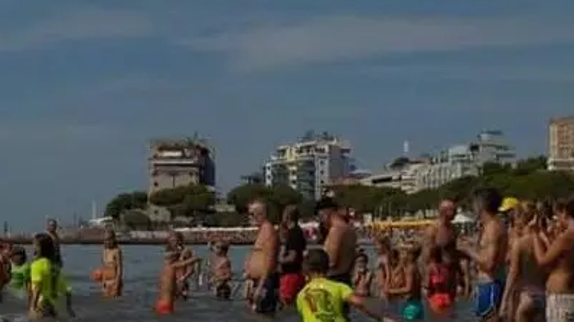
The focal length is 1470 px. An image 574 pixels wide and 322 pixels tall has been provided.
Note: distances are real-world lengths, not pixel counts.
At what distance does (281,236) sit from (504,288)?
11.6ft

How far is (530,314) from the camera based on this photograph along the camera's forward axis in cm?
1398

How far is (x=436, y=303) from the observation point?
18.8 meters

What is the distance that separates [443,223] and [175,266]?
209 inches

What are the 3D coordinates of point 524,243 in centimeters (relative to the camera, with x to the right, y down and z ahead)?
(221, 77, 1366)

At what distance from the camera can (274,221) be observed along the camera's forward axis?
17.5 metres

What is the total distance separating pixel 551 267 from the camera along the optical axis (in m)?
12.7

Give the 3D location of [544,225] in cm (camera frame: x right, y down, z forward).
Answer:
(280, 70, 1591)

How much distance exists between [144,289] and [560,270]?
17744mm

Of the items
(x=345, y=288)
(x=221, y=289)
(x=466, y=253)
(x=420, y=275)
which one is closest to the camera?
(x=345, y=288)

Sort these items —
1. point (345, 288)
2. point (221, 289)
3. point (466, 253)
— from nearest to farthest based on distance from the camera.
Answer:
point (345, 288), point (466, 253), point (221, 289)

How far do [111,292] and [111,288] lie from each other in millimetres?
155

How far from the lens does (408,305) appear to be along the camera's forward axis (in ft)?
59.0

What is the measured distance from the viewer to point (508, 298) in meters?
14.2

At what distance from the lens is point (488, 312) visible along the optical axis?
1534cm

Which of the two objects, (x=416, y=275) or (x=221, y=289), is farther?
(x=221, y=289)

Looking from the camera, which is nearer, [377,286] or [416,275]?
[416,275]

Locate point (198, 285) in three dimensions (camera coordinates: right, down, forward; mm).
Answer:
(-1791, 2506, 29806)

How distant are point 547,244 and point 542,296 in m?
0.50

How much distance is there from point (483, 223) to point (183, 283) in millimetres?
9506

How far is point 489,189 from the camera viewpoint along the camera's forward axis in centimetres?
1528

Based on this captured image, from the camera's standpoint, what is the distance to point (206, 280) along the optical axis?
31.5 metres
